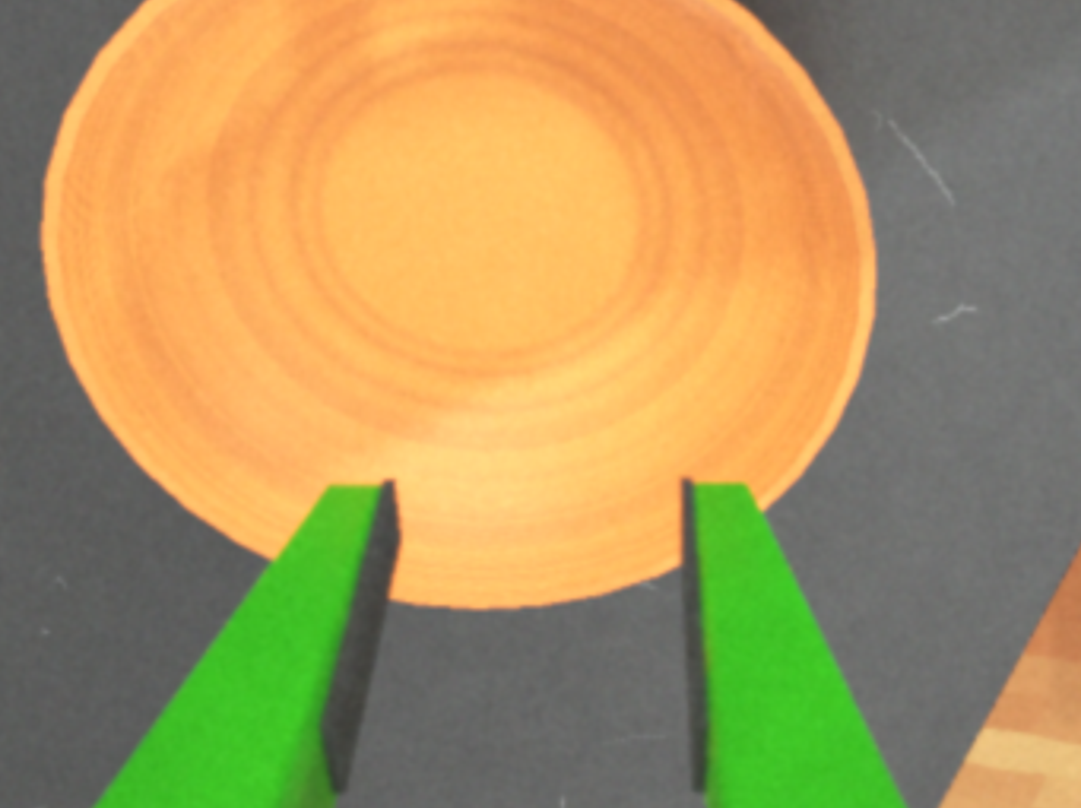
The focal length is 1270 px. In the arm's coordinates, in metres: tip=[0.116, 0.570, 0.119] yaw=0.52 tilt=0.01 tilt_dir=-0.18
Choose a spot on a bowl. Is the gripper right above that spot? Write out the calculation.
Bowl: pixel (458, 242)
Going straight down, the gripper lands at: (579, 3)
Gap right in the picture ≈ -0.032 m
Gap up in the picture ≈ -0.064 m
Picture right, in the arm's axes = (cos(yaw), sin(yaw)) = (cos(0.52), sin(0.52)) = (0.868, 0.497)
Picture up, in the arm's axes = (-sin(yaw), cos(yaw)) = (-0.497, 0.868)
Move = gap right · picture right + gap up · picture up = -0.032 · (0.868, 0.497) + (-0.064) · (-0.497, 0.868) = (0.004, -0.071) m
New position = tip + move = (0.116, 0.570) + (0.004, -0.071) = (0.120, 0.499) m
Distance to move = √(0.004² + (-0.071)²) = 0.071 m
Lined up (within 0.02 m)? 0.071 ≥ 0.02, so no
